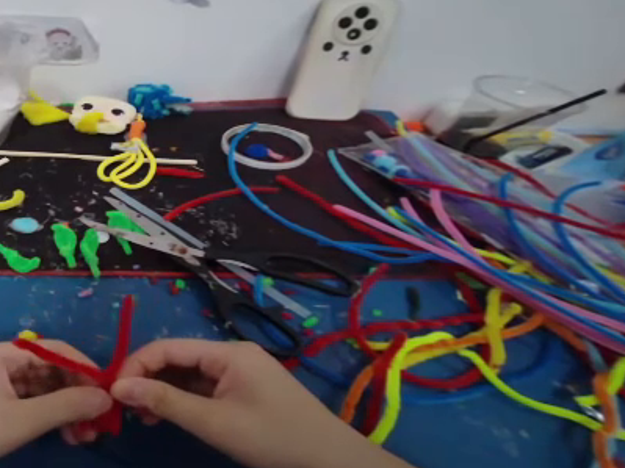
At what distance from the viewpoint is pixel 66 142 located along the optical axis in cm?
45.6

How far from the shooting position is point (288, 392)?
0.858 feet

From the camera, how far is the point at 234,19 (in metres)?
0.54

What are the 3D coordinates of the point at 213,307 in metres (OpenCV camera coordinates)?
(-0.063, 0.071, 0.372)

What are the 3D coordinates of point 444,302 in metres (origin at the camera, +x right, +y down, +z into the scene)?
(0.085, 0.066, 0.475)

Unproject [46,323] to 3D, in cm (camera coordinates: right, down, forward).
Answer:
(-16.3, 8.6, 31.0)

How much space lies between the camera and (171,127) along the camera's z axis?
0.55 metres

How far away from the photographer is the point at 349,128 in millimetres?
636

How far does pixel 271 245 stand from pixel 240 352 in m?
0.18

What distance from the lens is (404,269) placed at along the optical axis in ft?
1.58

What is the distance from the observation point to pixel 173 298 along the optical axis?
0.37m

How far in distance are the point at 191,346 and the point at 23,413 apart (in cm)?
9.4

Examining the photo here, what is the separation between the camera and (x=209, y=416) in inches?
9.59

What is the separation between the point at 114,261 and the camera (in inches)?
14.52

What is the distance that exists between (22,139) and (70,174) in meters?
0.09
